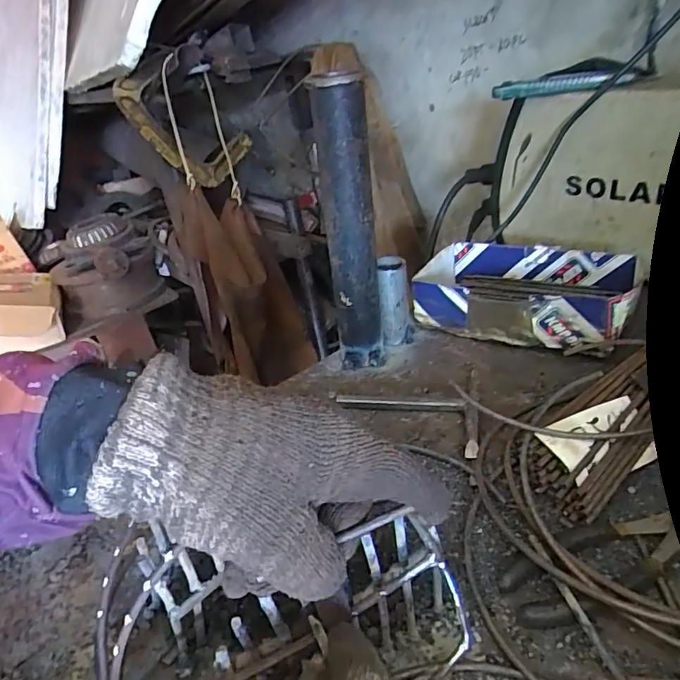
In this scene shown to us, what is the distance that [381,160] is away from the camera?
106.1cm

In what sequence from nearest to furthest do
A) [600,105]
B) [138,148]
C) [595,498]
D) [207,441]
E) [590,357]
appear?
[207,441]
[595,498]
[590,357]
[600,105]
[138,148]

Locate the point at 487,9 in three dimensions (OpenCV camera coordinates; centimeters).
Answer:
(25.9, -57.9, 90.6)

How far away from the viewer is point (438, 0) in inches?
39.42

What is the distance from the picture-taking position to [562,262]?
643mm

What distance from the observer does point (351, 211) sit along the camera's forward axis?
1.646ft

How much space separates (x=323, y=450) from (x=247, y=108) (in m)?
1.306

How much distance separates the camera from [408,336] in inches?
24.60

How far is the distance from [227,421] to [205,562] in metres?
0.153

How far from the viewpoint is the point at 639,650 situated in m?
0.306

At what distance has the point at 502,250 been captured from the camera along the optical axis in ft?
2.239

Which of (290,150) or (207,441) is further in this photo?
(290,150)

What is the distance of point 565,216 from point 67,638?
0.704 metres

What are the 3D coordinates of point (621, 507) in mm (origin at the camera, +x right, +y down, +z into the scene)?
(211, 126, 387)

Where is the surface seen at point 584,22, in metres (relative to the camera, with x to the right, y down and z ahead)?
(0.381, -0.494, 0.805)

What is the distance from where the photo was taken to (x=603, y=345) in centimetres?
52.6

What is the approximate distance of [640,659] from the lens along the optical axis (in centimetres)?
30.3

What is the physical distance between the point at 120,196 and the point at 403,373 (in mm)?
1453

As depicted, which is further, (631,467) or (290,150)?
(290,150)

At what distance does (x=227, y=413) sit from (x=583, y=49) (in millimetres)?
897

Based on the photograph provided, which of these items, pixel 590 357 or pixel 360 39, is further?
pixel 360 39

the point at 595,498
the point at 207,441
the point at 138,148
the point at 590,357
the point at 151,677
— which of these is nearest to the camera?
the point at 207,441

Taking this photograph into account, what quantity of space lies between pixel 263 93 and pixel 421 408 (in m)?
1.025
